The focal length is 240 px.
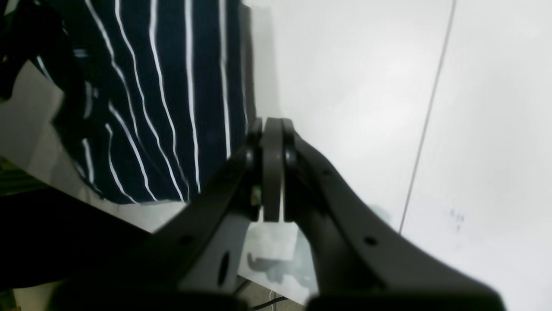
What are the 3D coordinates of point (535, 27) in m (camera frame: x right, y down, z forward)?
(0.175, -0.087, 0.156)

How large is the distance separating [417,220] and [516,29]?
0.496 ft

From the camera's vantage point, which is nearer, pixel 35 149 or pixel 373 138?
pixel 373 138

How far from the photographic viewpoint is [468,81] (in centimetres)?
17.2

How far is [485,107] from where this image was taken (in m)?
0.168

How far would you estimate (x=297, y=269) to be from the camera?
0.226 metres

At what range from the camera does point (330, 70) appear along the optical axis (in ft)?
0.692

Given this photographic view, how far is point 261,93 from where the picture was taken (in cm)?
23.7

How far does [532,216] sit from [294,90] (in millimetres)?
200

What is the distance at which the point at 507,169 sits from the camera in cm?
16.4

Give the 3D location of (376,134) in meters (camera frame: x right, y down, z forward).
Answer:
(0.083, -0.018, 0.197)

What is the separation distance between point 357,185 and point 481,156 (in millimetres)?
89

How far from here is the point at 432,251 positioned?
0.182 metres

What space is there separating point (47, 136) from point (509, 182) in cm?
60.8

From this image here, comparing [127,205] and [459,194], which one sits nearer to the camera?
[459,194]

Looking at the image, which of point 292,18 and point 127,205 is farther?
point 127,205

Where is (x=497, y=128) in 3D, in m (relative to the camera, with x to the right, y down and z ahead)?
(0.156, -0.020, 0.166)

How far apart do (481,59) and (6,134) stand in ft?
2.445

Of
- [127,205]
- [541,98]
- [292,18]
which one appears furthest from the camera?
[127,205]

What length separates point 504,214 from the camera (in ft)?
0.541

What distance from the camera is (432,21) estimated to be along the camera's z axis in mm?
180

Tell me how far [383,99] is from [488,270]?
14.8 centimetres

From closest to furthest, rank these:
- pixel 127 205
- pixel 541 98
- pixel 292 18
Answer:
pixel 541 98 < pixel 292 18 < pixel 127 205
